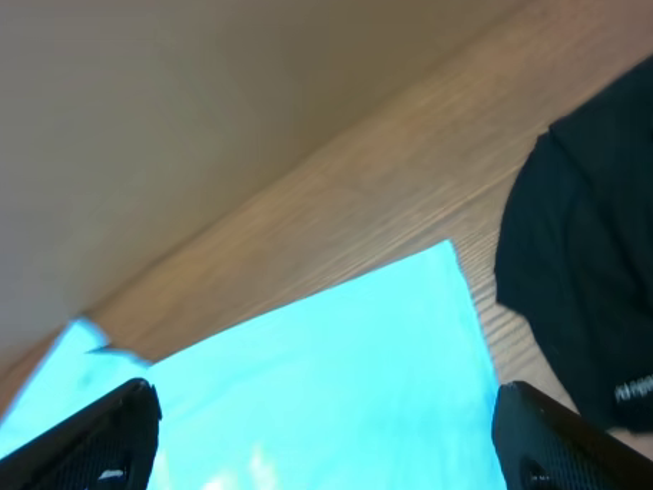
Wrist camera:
Lateral alignment with the dark cloth at pixel (642, 260): which direction should the gripper move? right
Quick one: in the image, is the fabric at pixel (331, 400) right of the dark cloth at pixel (642, 260) or left of it? left
From what you can see on screen, is the fabric at pixel (331, 400) up or down from the dark cloth at pixel (642, 260)? down
Would the gripper's fingertips be past the fabric at pixel (331, 400) after a 50 cm push forward? Answer yes or no. yes
